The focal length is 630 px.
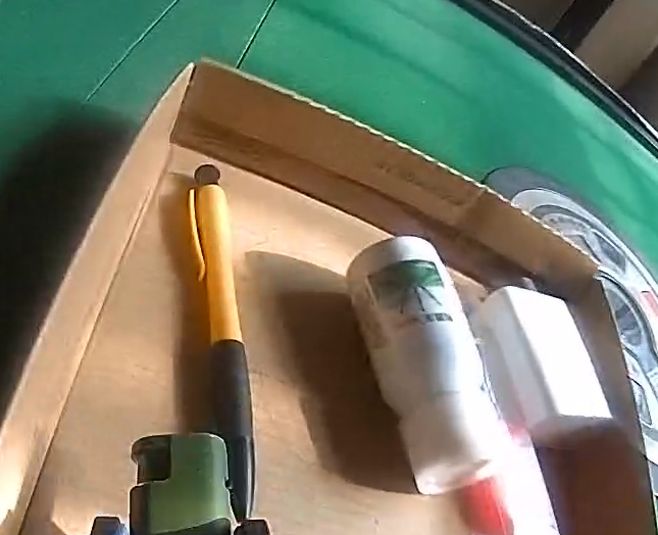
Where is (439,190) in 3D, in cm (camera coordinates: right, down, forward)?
(4.7, -3.3, 26.0)

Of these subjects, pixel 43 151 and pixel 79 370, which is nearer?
pixel 79 370

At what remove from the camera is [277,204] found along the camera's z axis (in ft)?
0.800

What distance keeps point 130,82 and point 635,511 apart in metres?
0.269

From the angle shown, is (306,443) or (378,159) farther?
(378,159)

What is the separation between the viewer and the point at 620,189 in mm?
523

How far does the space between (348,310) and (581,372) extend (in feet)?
0.324

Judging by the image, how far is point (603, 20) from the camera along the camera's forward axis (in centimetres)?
189.5

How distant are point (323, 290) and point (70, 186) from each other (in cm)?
9.6

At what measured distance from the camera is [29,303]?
0.166 m

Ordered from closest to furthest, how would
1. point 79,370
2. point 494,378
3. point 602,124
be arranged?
point 79,370 → point 494,378 → point 602,124

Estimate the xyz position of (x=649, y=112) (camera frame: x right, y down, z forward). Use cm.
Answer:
(118.0, -58.7, 202.3)

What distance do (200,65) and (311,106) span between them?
0.044 metres

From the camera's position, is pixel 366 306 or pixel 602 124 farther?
pixel 602 124

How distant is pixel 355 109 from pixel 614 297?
0.196 meters

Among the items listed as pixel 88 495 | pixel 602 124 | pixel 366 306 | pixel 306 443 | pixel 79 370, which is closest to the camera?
pixel 88 495

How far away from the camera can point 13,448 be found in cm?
11.2

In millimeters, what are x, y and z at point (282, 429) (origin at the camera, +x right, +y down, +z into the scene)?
(-13, 47, 178)

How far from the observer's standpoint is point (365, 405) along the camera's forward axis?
200mm

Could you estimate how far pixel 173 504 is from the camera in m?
0.109

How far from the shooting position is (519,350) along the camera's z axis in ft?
0.749

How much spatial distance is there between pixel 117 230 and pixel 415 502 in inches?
4.85

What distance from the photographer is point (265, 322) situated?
202 millimetres
